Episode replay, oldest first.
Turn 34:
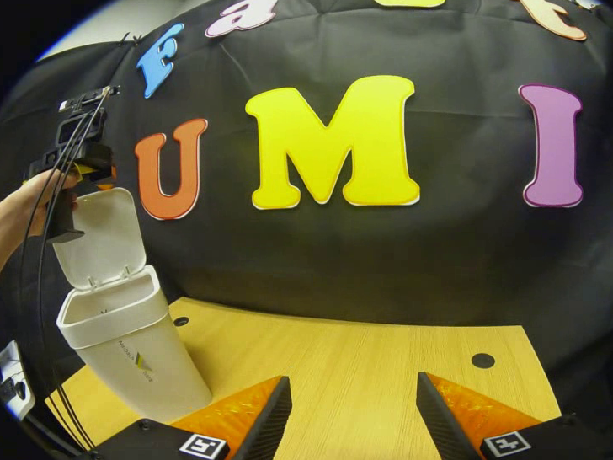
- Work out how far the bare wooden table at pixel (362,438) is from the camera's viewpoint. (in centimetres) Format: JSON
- {"answer_cm": 30}
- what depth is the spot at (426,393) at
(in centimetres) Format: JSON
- {"answer_cm": 10}
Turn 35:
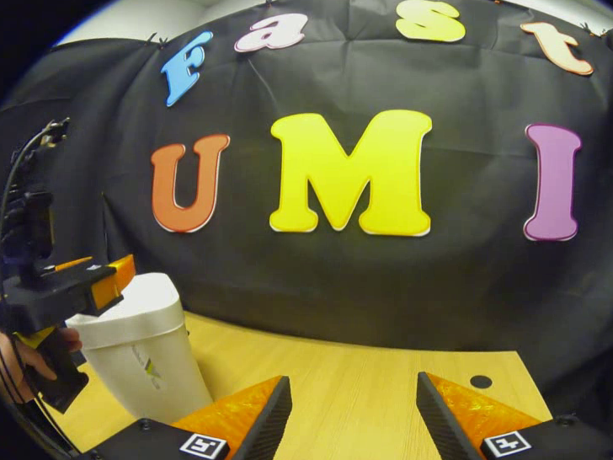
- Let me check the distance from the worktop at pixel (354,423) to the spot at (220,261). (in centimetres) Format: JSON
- {"answer_cm": 53}
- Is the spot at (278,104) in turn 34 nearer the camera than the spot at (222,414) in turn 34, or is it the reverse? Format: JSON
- {"answer": "spot at (222,414) in turn 34"}
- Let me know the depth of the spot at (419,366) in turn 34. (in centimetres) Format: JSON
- {"answer_cm": 45}
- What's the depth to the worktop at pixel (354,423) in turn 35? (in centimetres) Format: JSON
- {"answer_cm": 36}
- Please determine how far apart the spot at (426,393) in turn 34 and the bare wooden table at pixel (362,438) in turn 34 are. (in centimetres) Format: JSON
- {"answer_cm": 34}
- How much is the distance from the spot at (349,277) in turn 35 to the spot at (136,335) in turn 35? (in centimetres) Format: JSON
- {"answer_cm": 44}
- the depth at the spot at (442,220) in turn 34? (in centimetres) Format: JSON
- {"answer_cm": 44}
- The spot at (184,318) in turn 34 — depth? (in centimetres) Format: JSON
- {"answer_cm": 73}
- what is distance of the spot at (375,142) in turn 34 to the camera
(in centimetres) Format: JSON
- {"answer_cm": 45}
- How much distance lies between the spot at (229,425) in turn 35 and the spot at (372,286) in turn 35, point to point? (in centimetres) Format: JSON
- {"answer_cm": 51}
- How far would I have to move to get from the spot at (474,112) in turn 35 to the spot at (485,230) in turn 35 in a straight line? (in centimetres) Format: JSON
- {"answer_cm": 29}
